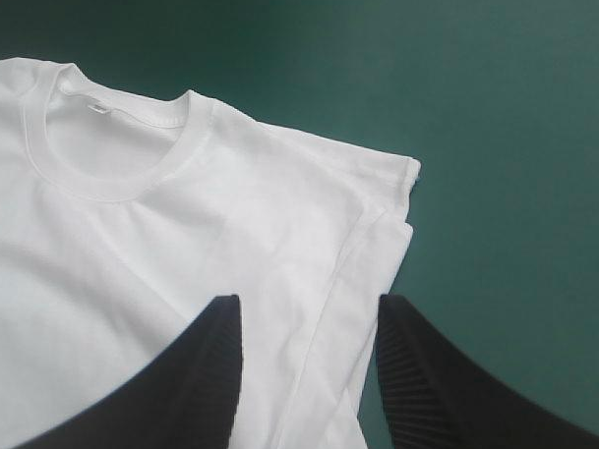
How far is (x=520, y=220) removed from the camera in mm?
378

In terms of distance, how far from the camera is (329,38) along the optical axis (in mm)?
480

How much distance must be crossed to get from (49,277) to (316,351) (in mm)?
204

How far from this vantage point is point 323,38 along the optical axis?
48.1 cm

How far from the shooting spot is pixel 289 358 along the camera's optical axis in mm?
327

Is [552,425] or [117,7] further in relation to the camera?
[117,7]

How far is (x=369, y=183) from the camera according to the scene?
39.8cm

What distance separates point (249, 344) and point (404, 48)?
0.318m

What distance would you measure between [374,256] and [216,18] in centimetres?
31.1

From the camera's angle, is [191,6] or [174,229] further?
[191,6]

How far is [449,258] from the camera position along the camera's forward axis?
0.366m

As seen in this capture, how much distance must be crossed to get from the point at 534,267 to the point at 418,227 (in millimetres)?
87

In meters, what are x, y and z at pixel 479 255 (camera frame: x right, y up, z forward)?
(0.134, -0.023, 0.366)

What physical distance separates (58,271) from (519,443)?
366mm

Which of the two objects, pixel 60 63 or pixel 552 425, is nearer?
pixel 552 425

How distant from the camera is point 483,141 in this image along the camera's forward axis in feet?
1.358

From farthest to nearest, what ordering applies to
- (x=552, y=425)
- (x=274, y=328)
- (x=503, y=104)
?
(x=503, y=104)
(x=274, y=328)
(x=552, y=425)

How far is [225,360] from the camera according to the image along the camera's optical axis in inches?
4.04

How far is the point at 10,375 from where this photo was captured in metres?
0.331

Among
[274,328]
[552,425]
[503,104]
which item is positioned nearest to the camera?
[552,425]

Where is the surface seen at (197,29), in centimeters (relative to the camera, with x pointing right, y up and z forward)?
(-10.5, 20.0, 49.3)

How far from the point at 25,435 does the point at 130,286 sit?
0.358ft

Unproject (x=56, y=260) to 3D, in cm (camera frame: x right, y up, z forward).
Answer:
(-18.2, -2.7, 36.9)
